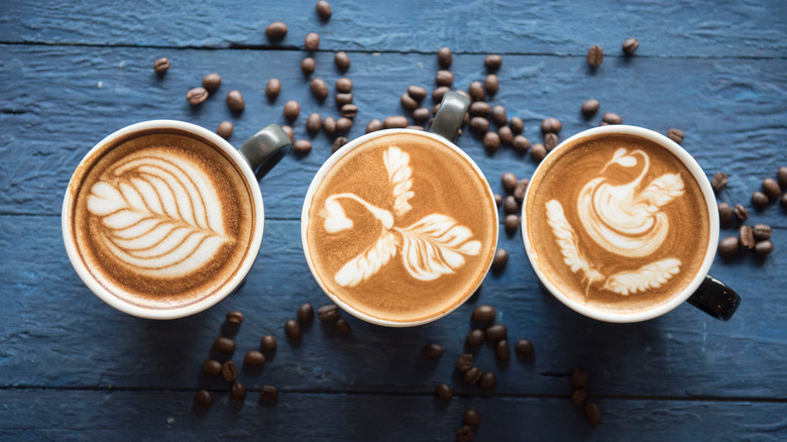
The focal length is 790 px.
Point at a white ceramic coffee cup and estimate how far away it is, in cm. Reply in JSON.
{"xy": [242, 158], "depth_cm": 38.4}
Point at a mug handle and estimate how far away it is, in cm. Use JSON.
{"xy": [265, 149], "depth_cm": 38.6}
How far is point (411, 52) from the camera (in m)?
0.452
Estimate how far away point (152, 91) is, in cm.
44.6
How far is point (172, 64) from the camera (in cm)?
44.8
